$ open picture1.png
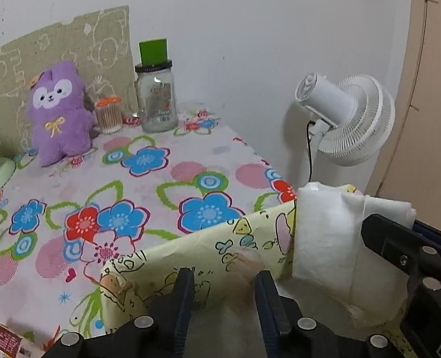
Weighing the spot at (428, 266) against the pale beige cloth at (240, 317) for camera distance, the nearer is the spot at (428, 266).
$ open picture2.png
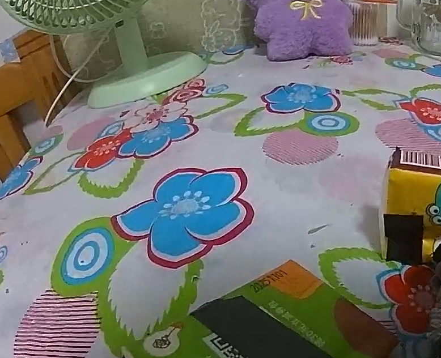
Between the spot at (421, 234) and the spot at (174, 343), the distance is eleven centimetres.
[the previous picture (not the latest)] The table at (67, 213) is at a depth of thirty centimetres.
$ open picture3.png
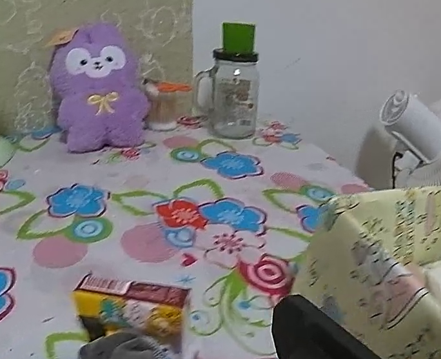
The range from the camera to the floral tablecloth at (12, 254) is thirty-three centimetres.
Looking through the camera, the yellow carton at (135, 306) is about twenty-three centimetres away.
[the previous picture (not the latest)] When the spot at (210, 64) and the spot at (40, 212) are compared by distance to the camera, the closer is the spot at (40, 212).
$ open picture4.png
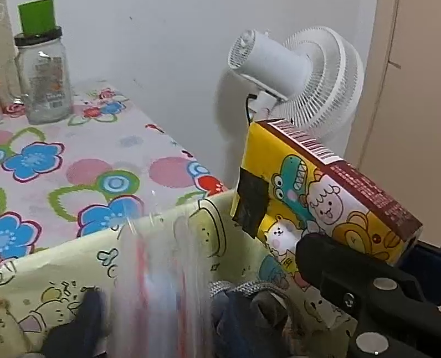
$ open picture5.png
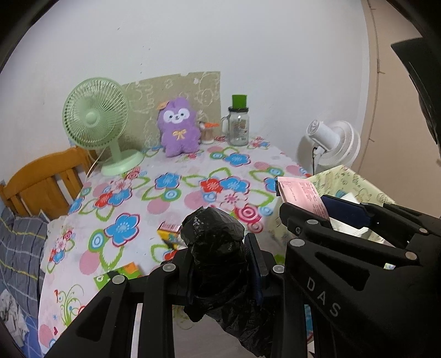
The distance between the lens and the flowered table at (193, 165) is forty-nine centimetres.
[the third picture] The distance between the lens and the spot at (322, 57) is eighty-one centimetres.
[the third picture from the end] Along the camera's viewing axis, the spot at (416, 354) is eighteen centimetres out.
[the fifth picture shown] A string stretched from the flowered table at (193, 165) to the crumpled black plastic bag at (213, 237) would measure forty-three centimetres.
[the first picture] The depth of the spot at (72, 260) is twenty-three centimetres.
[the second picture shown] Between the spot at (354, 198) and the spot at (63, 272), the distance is seventeen centimetres.
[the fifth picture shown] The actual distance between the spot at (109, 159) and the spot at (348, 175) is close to seventy-three centimetres.
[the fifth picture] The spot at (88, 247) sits twenty-five centimetres from the camera.
